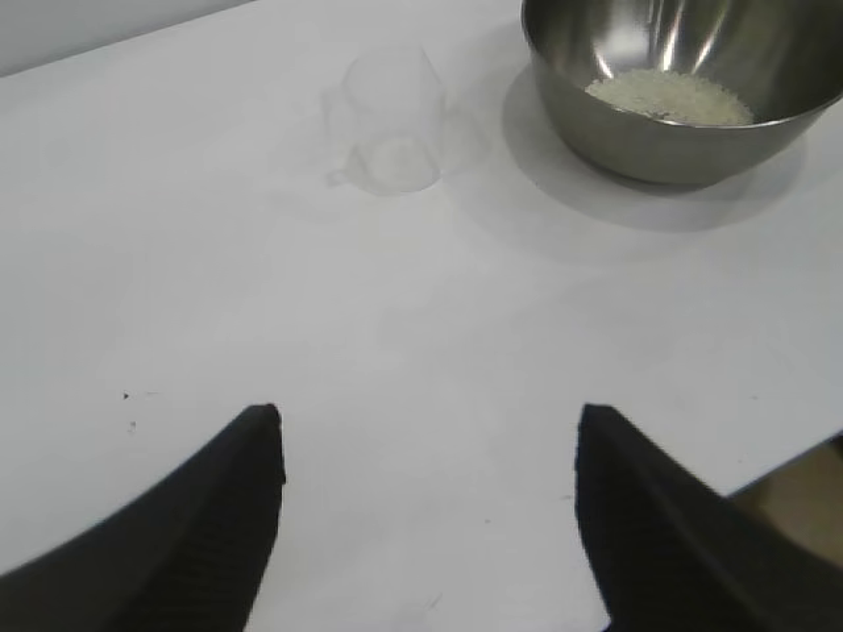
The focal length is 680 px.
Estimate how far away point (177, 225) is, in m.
0.457
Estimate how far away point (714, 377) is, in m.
0.379
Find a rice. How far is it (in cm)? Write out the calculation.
Location: (669, 96)
Edge pixels: (592, 80), (752, 115)
Size in the image = √((752 - 592)² + (115 - 80)²) = 164 px
Actual size ≈ 11.7 cm
Depth = focal length × actual size / size in the image = 680 × 11.7 / 164 = 48.5 cm
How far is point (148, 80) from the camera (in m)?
0.547
